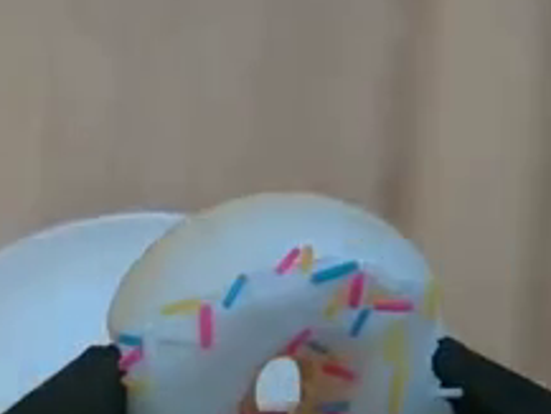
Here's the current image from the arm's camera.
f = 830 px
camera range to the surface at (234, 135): 28 cm.
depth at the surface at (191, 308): 9 cm.
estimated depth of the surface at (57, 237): 26 cm.
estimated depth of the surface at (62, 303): 26 cm.
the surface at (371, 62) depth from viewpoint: 28 cm.
